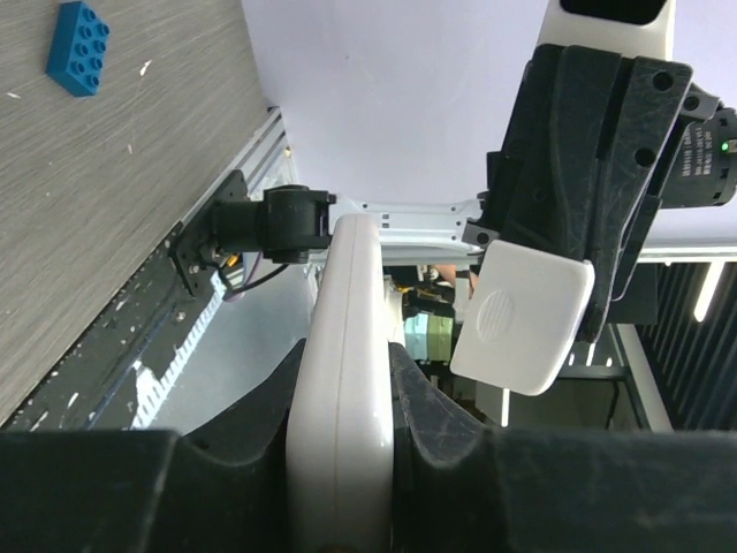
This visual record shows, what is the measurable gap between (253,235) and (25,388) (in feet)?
0.958

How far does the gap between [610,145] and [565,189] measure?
3.0 centimetres

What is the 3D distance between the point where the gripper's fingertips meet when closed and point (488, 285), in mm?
50

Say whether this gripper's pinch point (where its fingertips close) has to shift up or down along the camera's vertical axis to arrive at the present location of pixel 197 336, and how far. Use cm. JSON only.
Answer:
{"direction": "down", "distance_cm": 5.2}

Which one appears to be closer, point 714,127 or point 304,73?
point 714,127

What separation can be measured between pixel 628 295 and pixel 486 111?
0.532 m

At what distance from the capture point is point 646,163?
7.66 inches

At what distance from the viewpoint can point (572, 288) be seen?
0.152 m

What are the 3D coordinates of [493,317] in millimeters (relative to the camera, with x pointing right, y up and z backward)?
(40, -13, -162)

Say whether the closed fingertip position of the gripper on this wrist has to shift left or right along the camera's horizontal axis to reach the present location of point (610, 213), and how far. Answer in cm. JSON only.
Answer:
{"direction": "right", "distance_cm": 9.4}

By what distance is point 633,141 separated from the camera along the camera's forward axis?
0.193m

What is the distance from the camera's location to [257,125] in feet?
2.478

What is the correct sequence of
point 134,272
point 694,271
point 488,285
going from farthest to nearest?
1. point 694,271
2. point 134,272
3. point 488,285

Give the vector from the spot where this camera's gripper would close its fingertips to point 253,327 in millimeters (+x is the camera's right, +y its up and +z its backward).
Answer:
(-163, -57, -585)

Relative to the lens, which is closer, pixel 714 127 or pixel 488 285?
pixel 488 285

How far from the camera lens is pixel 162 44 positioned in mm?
515

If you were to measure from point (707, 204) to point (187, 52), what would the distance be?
53.3 cm

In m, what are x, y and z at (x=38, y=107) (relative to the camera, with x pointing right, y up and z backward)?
(-0.245, 0.126, -0.359)

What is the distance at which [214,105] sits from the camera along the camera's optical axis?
626 millimetres

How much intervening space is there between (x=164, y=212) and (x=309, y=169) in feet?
1.362

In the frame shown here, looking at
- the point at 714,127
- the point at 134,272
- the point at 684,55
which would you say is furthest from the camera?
the point at 684,55

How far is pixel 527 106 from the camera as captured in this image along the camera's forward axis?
220mm

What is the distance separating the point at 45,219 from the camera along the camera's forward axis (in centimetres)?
36.5

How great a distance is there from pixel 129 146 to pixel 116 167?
31 mm

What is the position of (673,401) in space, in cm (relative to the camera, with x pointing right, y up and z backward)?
(255.9, -105.1, -421.4)

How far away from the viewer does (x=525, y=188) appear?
22.3cm
